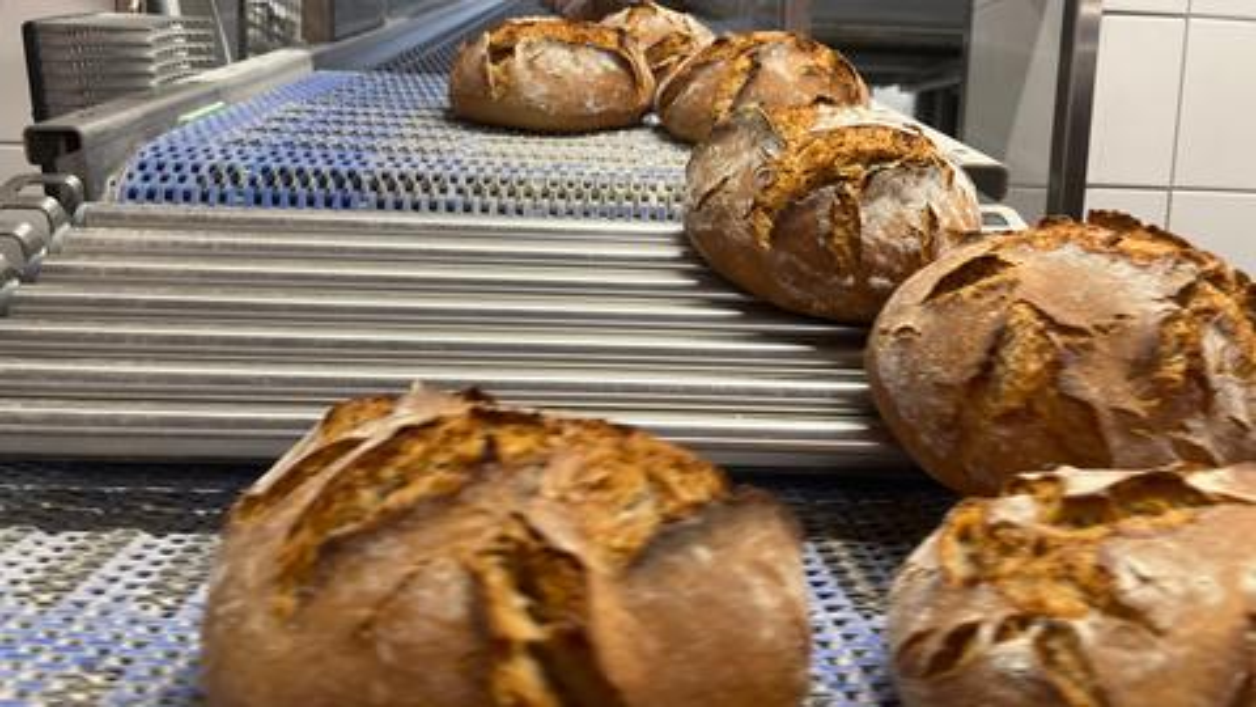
Tell me if the surface at (828, 548) is farther away than the surface at (592, 593). (yes/no)
=> yes
What is the depth value of the crusty bread loaf located at (822, 208)? I need it in m. A rough figure will do.
=> 1.6 m
Give the depth of the surface at (631, 250) relative to the camera. I need it in m. A rough figure will do.
=> 1.7 m
How far is the surface at (95, 278) from me, looking through this camera? I need it in m. A rough figure will do.
=> 1.6 m
